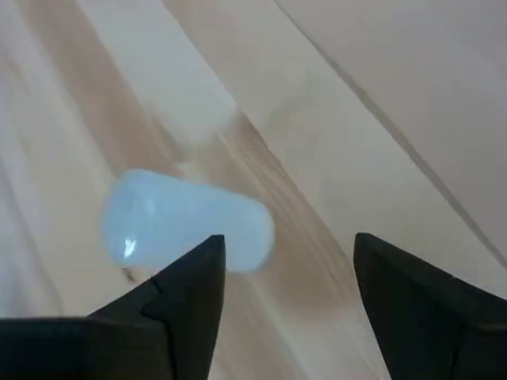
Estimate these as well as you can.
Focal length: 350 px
> Robot, is the pale blue bottle under 0.2 m from your finger tips?
Yes
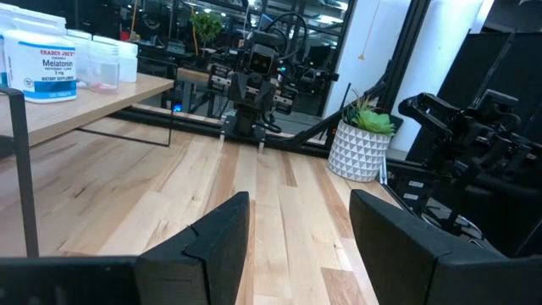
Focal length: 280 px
> Robot, is the labelled white bottle at (41, 63) under 0.7 m from your finger tips?
Yes
